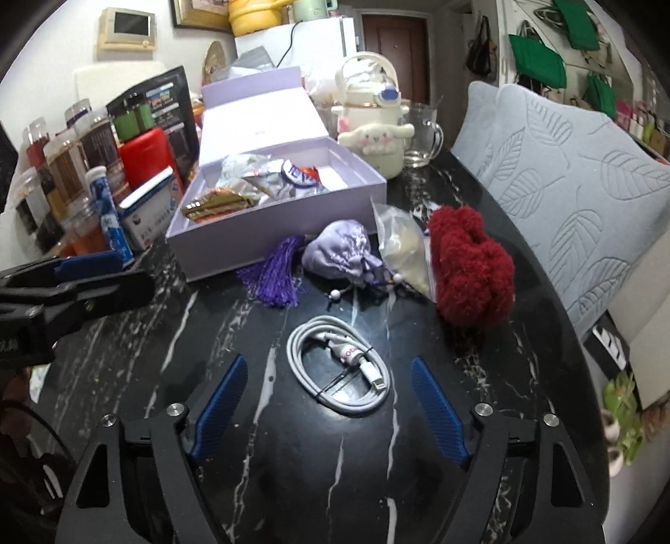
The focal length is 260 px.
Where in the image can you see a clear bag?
(402, 247)

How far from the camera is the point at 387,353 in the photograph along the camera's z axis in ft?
0.57

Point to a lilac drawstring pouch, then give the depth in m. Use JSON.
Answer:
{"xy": [337, 255], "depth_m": 0.205}

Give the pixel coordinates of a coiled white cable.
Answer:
[339,370]

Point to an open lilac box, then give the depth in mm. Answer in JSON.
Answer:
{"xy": [268, 234], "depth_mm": 237}

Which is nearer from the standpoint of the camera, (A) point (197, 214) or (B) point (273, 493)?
(B) point (273, 493)

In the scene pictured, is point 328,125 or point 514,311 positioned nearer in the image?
point 514,311

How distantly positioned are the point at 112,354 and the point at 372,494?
259 millimetres

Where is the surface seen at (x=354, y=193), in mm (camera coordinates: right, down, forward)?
(23, -86, 231)

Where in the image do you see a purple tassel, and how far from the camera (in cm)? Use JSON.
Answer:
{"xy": [279, 272], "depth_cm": 22.2}

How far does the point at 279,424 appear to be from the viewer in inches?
5.64

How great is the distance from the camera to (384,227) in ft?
0.63

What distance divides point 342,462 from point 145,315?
0.23m

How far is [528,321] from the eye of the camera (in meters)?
0.17

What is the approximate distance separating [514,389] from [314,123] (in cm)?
46.9

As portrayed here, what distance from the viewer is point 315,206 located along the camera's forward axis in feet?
0.75

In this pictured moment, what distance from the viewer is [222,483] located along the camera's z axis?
0.375ft

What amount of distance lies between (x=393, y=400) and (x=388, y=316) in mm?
67

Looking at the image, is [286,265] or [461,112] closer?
[286,265]

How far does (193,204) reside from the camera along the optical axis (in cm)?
25.0

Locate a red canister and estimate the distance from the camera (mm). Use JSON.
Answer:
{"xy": [145, 159], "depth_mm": 307}

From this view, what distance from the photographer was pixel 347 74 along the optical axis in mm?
261

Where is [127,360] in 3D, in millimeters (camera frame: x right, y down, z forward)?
(-190, 70, 180)
